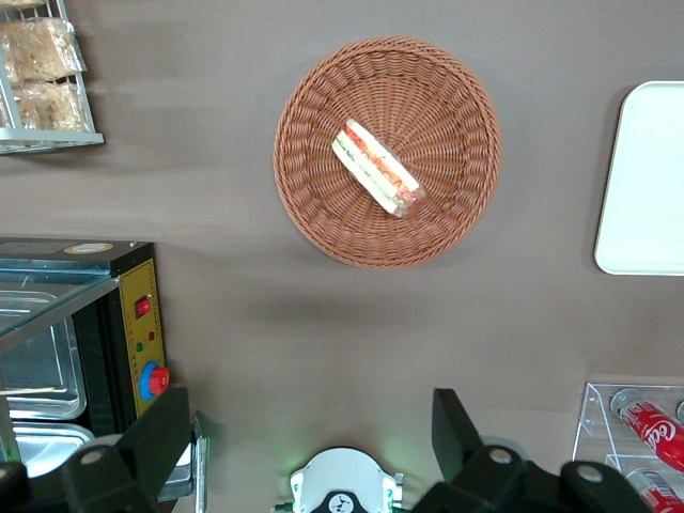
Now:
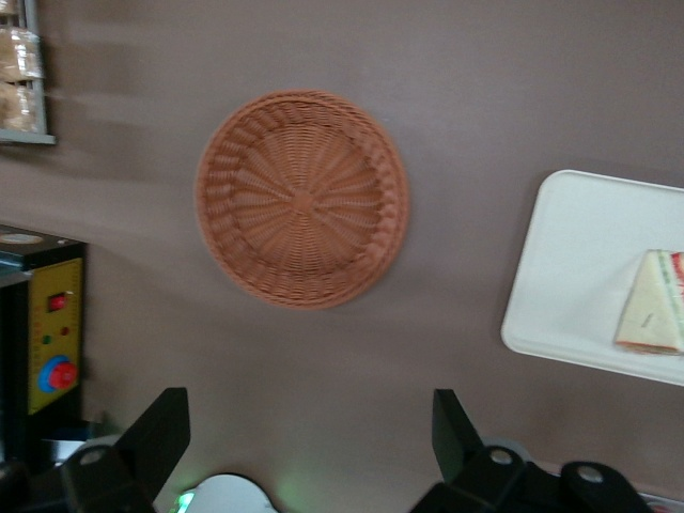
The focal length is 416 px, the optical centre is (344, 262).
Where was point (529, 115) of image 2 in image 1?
[606, 31]
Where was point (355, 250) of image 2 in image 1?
[442, 200]
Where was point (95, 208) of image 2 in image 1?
[157, 204]
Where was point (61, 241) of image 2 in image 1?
[131, 243]
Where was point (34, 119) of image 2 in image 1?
[84, 117]
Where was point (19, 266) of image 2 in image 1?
[108, 274]
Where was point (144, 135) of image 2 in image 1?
[200, 116]
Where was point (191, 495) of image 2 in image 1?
[301, 474]
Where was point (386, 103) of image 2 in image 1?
[456, 41]
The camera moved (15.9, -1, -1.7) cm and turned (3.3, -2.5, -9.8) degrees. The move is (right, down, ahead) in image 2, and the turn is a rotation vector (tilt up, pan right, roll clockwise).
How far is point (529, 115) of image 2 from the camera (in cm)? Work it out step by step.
In image 1: (606, 31)
Lens distortion: small
Without the rotation = (606, 31) rotated by (-3.3, 2.5, 9.8) degrees = (659, 104)
Shift in x = 659 − 529 = 130 px
Pixels from centre = 659 − 344 = 315 px
Depth = (focal length × move right − pixels from centre × move ahead) ÷ shift = (416 × 15.9 − 315 × (-1.7)) ÷ 130 = (6614.4 − (-535.5)) ÷ 130 = 7149.9 ÷ 130 = 55.0 cm
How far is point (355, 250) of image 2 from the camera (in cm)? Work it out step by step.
In image 1: (442, 200)
Lens distortion: small
Without the rotation = (442, 200) rotated by (-3.3, 2.5, 9.8) degrees = (468, 243)
Shift in x = 468 − 355 = 113 px
Pixels from centre = 468 − 344 = 124 px
Depth = (focal length × move right − pixels from centre × move ahead) ÷ shift = (416 × 15.9 − 124 × (-1.7)) ÷ 113 = (6614.4 − (-210.8)) ÷ 113 = 6825.2 ÷ 113 = 60.4 cm
